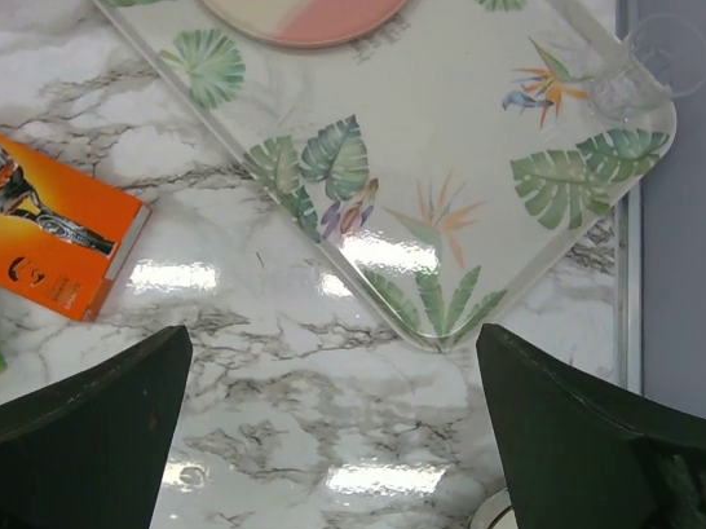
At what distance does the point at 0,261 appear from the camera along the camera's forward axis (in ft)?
1.186

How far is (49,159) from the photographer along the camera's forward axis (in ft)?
1.230

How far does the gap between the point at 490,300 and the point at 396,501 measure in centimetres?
17.1

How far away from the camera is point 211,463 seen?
1.236ft

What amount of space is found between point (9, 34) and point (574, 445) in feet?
1.645

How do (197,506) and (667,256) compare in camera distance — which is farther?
(667,256)

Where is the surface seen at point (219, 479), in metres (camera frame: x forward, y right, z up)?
(0.376, -0.100, -0.160)

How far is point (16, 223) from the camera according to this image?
0.366 m

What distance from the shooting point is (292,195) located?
0.402 metres

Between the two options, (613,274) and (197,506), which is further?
(613,274)

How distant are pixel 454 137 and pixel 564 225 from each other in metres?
0.115

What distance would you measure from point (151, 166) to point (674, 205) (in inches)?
16.98

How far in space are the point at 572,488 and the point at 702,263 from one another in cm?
38.3

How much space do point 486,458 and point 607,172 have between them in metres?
0.252

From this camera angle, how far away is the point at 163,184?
0.402 meters

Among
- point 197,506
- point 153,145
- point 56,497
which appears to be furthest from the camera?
point 153,145

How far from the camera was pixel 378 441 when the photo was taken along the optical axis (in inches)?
15.25

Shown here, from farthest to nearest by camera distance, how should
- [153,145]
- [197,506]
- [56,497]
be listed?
[153,145] > [197,506] > [56,497]

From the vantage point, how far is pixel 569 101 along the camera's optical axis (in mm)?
428

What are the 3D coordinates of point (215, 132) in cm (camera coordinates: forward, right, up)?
(40.5, -11.0, 10.5)

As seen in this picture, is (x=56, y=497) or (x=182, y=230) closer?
(x=56, y=497)

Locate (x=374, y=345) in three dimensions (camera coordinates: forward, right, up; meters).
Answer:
(0.397, 0.017, -0.064)

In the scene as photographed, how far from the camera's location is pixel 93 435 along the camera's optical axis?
0.094 metres
